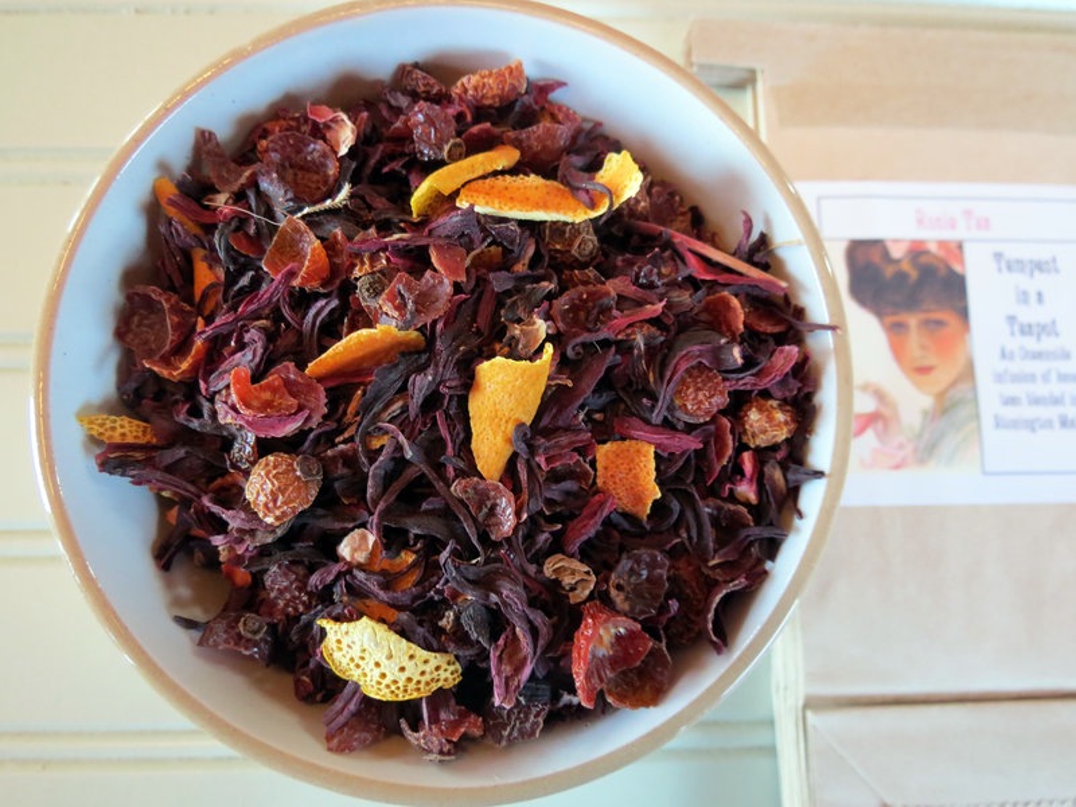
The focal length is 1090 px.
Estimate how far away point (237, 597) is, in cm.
16.9
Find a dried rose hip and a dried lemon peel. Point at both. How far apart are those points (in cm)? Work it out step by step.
Dried rose hip: at (604, 648), depth ≈ 15.5 cm
Dried lemon peel: at (552, 193), depth ≈ 16.4 cm
Offset in the image plane ≈ 6.7 cm
Depth offset = 16.4 − 15.5 = 0.9 cm
Distance = √(offset in the image plane² + depth offset²) = √(6.7² + 0.9²) = 6.8 cm
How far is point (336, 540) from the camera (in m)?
0.164
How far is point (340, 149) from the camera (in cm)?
16.8
